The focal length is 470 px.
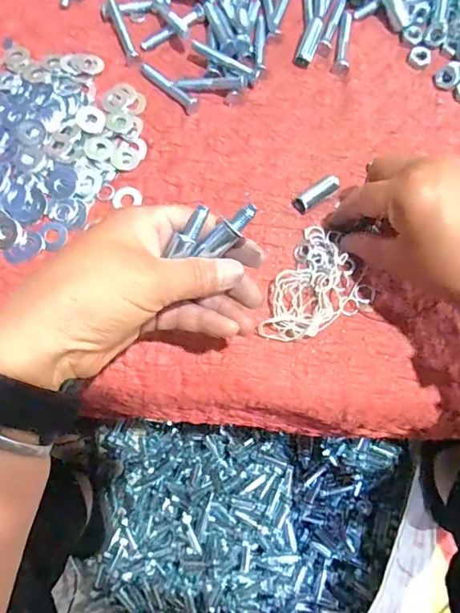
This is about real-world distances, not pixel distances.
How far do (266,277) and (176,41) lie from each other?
0.716ft

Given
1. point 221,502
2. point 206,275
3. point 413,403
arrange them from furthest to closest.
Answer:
point 221,502 > point 413,403 > point 206,275

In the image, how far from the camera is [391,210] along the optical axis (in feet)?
0.872

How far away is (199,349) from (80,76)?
0.241 metres

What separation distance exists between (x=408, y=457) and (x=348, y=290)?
489mm

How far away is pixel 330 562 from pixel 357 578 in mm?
47

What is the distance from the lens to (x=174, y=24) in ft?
1.233

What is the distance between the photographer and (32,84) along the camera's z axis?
369mm

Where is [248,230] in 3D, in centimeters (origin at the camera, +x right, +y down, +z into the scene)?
(1.3, -5.4, 33.3)

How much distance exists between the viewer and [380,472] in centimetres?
67.9

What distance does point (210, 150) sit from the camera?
0.355 m

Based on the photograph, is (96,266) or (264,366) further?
(264,366)

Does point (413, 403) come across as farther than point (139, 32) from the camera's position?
No

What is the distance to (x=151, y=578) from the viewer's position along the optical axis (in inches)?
26.01

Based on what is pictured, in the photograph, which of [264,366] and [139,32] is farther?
[139,32]

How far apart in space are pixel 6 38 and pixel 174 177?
0.188 m

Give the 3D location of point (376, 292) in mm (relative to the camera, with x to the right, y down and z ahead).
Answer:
(102, -10, 325)

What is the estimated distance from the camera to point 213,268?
0.831ft

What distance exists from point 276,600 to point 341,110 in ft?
1.929

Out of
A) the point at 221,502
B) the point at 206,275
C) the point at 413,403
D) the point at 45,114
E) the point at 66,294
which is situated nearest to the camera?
the point at 66,294

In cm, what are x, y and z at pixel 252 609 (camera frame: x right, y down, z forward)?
(2.9, 39.3, 60.5)

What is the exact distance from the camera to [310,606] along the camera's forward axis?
2.015 ft

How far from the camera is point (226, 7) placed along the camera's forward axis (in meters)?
0.385
